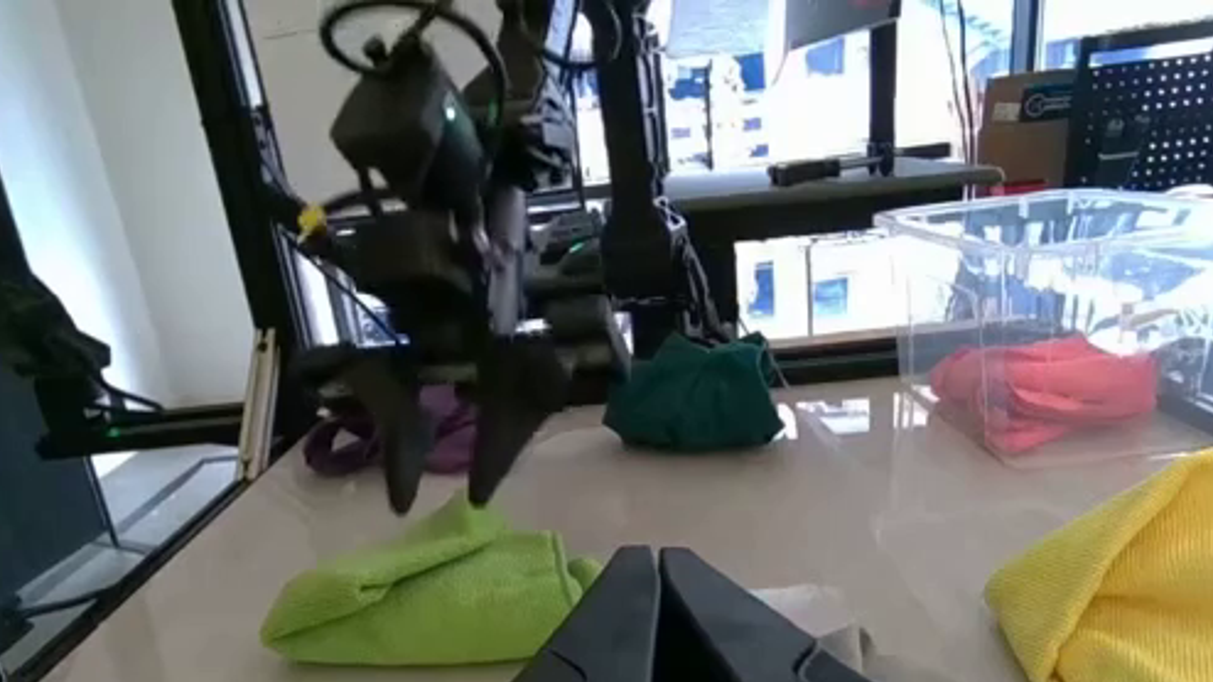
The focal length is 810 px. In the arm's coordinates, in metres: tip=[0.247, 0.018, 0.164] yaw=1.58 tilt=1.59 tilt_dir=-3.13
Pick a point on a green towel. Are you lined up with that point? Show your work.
Green towel: pixel (455, 597)
Spot straight below the gripper: below the image
Offset right in the image ~ -0.091 m
Offset up in the image ~ 0.244 m
Image right, in the arm's axes = (cos(yaw), sin(yaw)) = (cos(1.58), sin(1.58)) = (-0.009, 1.000)
Image up, in the arm's axes = (-sin(yaw), cos(yaw)) = (-1.000, -0.009)
Move = offset right * image right + offset up * image up = -0.091 * (-0.009, 1.000) + 0.244 * (-1.000, -0.009) = (-0.243, -0.093) m
Goal = tip + move = (0.247, 0.018) + (-0.243, -0.093) = (0.004, -0.075) m
Distance to move = sqrt((-0.243)**2 + (-0.093)**2) = 0.260 m
Lined up (within 0.02 m)? 0.260 >= 0.02, so no
